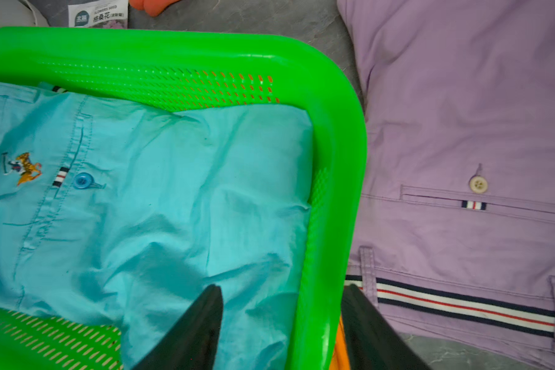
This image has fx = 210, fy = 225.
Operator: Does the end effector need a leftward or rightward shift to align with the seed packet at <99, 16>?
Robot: left
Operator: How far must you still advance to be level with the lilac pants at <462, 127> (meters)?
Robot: 0.134 meters
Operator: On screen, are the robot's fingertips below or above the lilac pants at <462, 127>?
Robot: below
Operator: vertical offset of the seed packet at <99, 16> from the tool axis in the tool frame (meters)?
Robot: 0.156 meters up
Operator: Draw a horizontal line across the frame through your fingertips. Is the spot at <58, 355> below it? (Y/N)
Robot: Y
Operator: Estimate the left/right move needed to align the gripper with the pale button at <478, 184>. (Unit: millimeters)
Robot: 178 millimeters right
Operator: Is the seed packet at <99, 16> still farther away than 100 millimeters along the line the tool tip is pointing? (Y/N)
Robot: Y
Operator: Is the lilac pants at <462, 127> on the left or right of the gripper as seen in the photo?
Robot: right
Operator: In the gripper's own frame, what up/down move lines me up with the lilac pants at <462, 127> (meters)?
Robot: 0.043 meters up
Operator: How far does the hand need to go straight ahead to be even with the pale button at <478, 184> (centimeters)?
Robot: 10.4 centimeters
